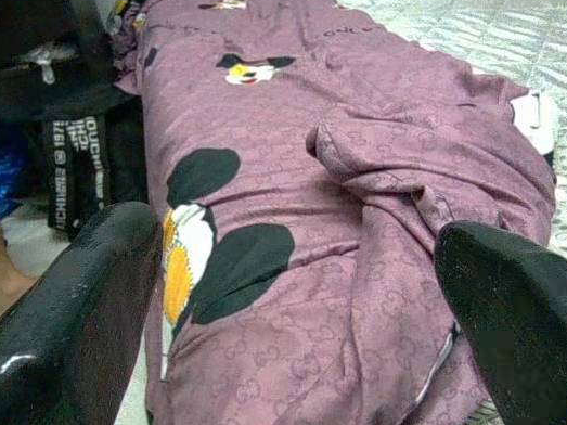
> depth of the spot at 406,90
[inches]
22.3 inches
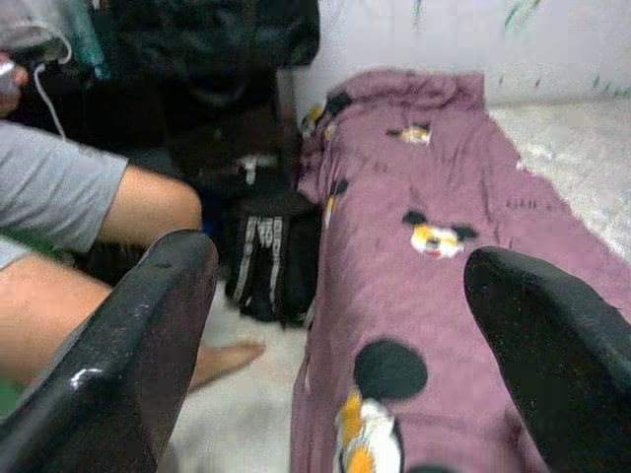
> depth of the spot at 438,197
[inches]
32.2 inches
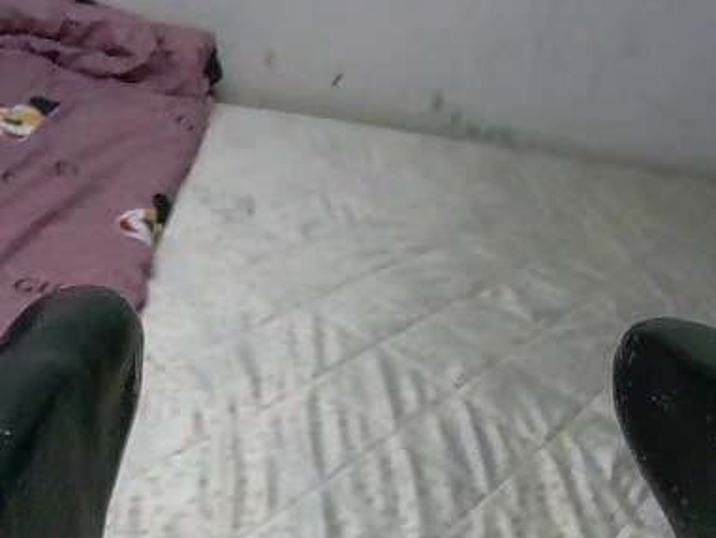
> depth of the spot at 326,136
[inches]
49.3 inches
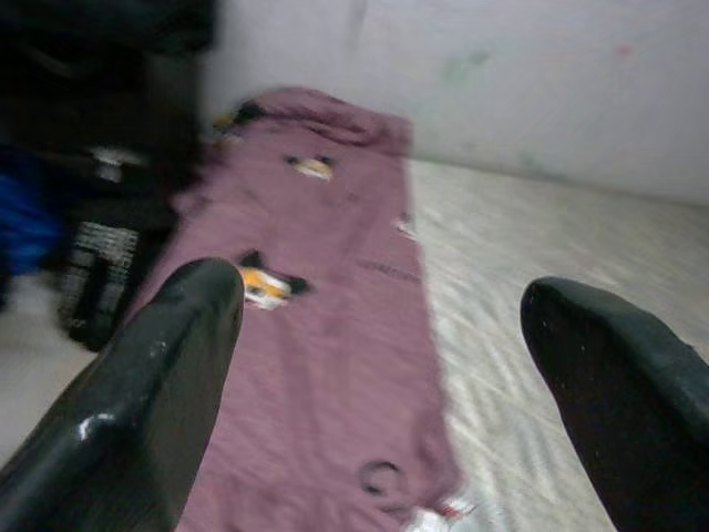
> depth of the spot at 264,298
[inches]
26.6 inches
